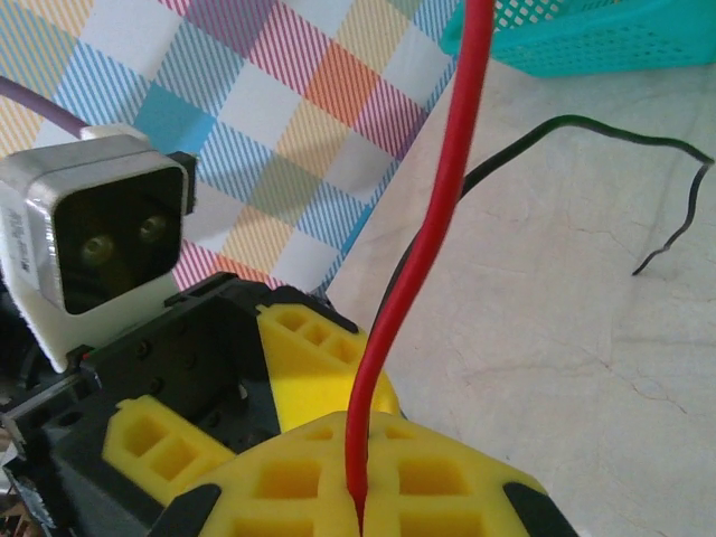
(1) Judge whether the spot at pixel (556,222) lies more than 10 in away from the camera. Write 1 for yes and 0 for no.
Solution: 1
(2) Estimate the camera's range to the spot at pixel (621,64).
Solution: Estimated at 35.3 cm.
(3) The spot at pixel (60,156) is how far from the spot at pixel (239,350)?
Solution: They're about 9.3 cm apart.
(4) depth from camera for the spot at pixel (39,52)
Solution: 50.6 cm, roughly.
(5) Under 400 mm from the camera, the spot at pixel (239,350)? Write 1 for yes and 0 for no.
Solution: 1
